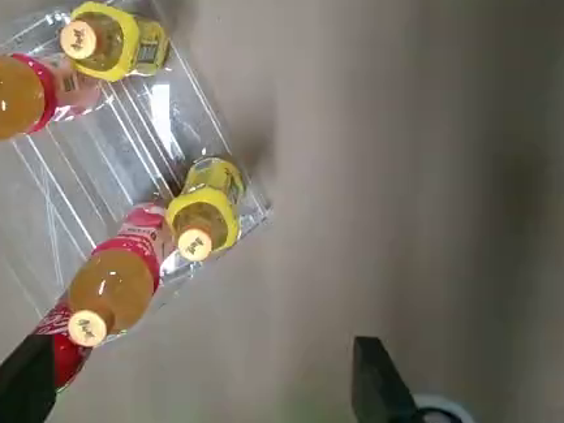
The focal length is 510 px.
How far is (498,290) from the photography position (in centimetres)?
67.8

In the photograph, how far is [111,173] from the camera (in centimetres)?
61.5

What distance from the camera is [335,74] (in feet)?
1.931

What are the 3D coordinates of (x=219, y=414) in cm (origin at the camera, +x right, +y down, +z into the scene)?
(-9.0, 28.6, 72.5)

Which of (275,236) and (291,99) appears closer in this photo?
(291,99)

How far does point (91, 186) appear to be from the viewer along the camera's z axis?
61.9 centimetres

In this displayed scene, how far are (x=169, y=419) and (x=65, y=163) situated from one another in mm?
392

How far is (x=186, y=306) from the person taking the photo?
0.673 meters

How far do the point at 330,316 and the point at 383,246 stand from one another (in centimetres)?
11.8

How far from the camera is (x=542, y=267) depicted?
670 mm

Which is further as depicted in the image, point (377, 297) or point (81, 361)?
point (377, 297)

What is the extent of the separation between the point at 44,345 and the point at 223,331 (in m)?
0.571

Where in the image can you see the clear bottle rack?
(90, 188)

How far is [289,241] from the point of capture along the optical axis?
64.9 cm

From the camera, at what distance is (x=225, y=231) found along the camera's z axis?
453 millimetres

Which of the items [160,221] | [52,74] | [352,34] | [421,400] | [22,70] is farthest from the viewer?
[421,400]

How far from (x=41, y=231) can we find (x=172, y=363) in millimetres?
254

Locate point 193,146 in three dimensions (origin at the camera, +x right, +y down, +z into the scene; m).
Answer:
(-0.109, -0.080, 0.609)
